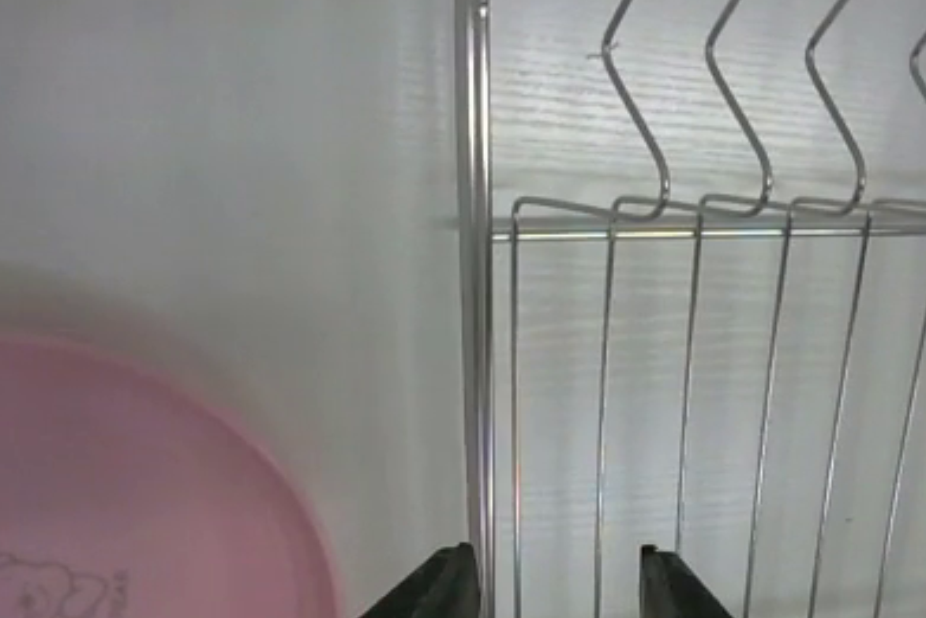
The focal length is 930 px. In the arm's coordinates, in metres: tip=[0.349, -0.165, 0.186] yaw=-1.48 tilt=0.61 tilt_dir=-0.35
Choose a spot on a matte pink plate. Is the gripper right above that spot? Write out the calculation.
Matte pink plate: at (69, 557)
Where the gripper would land: (422, 340)
Offset right in the image: about -0.118 m
Offset up in the image: about -0.065 m
Image right, in the arm's axes = (cos(yaw), sin(yaw)) = (cos(-1.48), sin(-1.48)) = (0.091, -0.996)
Image up, in the arm's axes = (-sin(yaw), cos(yaw)) = (0.996, 0.091)
Move = offset right * image right + offset up * image up = -0.118 * (0.091, -0.996) + (-0.065) * (0.996, 0.091) = (-0.075, 0.112) m
Goal = tip + move = (0.349, -0.165) + (-0.075, 0.112) = (0.274, -0.053) m
Distance to move = sqrt((-0.075)^2 + 0.112^2) = 0.135 m
Lined up (within 0.02 m)? 0.135 >= 0.02, so no
